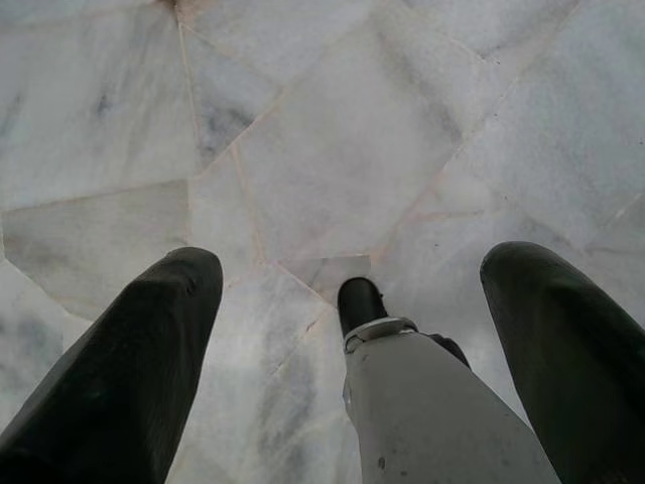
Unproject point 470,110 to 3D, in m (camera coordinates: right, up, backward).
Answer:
(0.225, 0.207, -0.640)

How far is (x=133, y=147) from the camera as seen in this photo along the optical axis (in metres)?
0.678

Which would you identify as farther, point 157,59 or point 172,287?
point 157,59

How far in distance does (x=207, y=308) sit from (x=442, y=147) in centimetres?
60.9

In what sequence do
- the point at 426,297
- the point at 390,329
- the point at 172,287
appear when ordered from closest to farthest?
the point at 172,287
the point at 390,329
the point at 426,297

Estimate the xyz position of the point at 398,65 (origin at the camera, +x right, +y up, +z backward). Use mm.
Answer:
(115, 283, -651)

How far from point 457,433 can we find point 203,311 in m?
0.097

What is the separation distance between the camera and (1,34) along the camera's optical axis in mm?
719

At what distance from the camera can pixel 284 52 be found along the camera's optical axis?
0.665m

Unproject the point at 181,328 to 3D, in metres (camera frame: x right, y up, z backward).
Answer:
(-0.026, -0.016, -0.074)

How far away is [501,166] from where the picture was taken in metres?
0.632

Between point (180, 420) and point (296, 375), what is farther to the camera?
point (296, 375)

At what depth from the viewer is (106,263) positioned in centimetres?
67.2

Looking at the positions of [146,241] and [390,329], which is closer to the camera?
[390,329]

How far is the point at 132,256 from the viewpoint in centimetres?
66.9

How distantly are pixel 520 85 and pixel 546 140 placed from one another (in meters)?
0.097

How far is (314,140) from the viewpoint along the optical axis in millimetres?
653

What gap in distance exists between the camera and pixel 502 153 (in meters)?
0.633

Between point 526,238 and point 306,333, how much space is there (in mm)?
366

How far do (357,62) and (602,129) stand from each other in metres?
0.396

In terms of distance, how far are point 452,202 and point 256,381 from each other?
41.3 centimetres

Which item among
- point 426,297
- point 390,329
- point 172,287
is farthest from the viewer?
point 426,297

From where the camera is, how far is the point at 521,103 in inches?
25.07
